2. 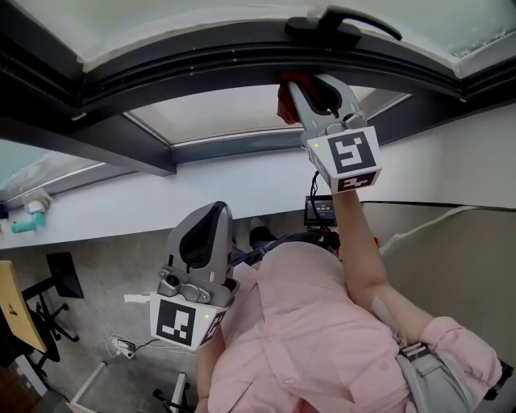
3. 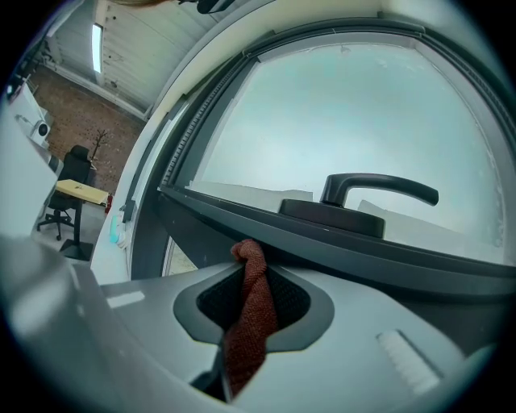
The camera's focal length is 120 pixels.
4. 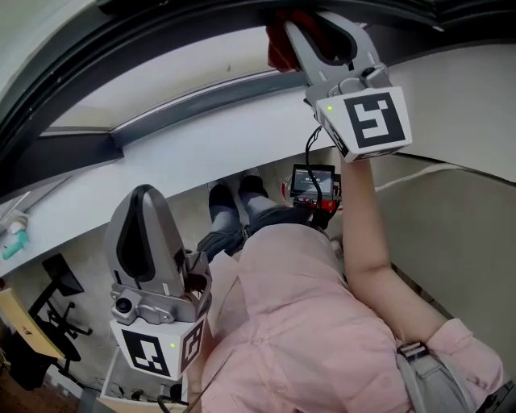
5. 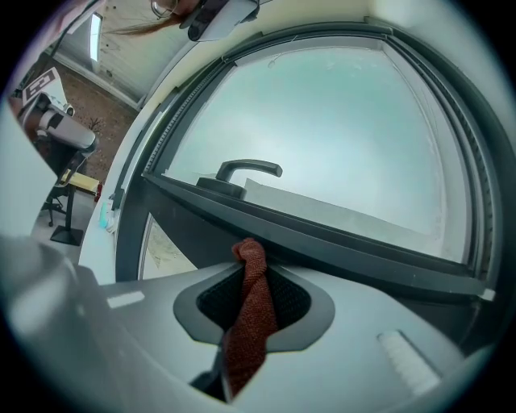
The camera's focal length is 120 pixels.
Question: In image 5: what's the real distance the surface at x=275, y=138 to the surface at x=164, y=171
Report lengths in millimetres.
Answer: 459 mm

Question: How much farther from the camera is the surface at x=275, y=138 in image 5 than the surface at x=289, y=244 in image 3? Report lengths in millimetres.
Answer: 138 mm

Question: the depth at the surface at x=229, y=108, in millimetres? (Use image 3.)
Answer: 392 mm

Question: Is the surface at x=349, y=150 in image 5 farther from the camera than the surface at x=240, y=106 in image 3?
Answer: No

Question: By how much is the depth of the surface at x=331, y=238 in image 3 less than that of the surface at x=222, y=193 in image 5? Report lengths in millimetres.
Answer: 97 mm

